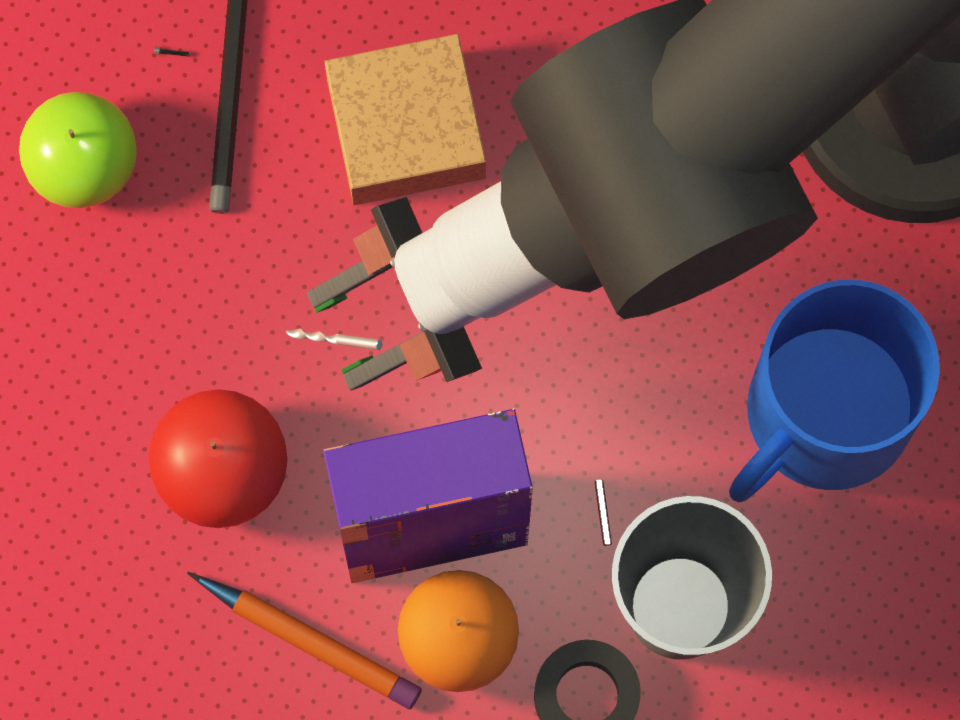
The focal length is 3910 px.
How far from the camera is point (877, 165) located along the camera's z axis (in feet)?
6.70

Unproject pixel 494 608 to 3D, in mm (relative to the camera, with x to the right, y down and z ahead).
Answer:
(7, 126, 1979)

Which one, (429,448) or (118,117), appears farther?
(118,117)

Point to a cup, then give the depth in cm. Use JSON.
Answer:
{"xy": [691, 576], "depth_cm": 203.1}

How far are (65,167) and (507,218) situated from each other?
0.31 meters

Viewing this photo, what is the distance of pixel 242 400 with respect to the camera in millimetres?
2000

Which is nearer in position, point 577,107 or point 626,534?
point 577,107

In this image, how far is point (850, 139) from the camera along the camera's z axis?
2.05 m

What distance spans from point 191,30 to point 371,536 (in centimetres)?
34.2

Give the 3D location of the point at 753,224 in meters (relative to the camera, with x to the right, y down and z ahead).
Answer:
(0.122, -0.060, 1.740)

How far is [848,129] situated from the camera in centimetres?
204.7

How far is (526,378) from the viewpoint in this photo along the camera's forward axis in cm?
205.6

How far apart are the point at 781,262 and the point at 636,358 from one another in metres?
0.09

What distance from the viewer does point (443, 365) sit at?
190.6 cm

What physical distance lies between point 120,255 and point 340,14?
0.576ft

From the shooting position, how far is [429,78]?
2049mm

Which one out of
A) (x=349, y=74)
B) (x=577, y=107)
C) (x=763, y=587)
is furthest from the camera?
(x=349, y=74)

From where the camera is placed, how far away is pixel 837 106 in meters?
1.72
